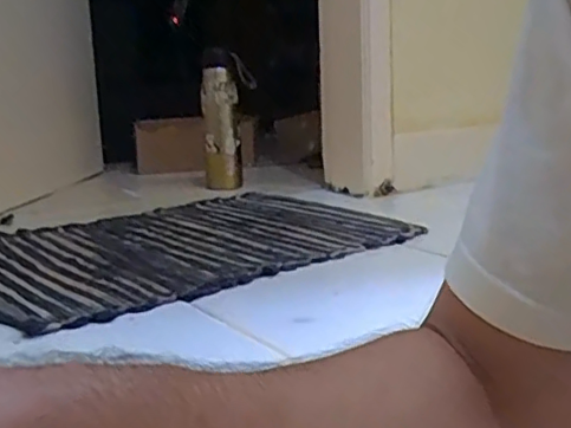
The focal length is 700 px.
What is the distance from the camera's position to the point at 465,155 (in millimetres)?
1243

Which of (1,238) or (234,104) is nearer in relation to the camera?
(1,238)

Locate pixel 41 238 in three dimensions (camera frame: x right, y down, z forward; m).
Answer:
(-0.321, 0.032, 0.915)

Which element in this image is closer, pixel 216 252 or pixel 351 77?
pixel 216 252

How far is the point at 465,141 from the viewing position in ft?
4.068

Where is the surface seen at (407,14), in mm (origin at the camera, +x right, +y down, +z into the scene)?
(194, -318, 1126)

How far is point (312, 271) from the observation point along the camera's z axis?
2.502 ft

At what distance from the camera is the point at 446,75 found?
1197 mm

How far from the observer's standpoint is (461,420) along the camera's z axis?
275mm

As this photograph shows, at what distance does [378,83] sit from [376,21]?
0.095 m

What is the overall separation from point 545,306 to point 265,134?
1.713 meters

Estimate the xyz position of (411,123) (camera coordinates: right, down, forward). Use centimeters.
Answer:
(20.9, -14.9, 116.5)

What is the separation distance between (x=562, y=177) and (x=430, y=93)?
3.083 feet

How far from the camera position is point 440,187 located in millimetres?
1177

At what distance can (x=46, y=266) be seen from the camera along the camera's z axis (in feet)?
2.599

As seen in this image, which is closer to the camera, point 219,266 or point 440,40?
point 219,266

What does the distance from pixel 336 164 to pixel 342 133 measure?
5.5 cm

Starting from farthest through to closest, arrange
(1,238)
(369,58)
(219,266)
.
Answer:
(369,58) > (1,238) > (219,266)

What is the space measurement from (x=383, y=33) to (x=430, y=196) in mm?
276

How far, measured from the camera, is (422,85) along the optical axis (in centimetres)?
116.8

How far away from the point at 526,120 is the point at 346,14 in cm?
88.0

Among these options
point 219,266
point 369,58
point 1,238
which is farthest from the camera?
point 369,58

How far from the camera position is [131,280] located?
0.723m
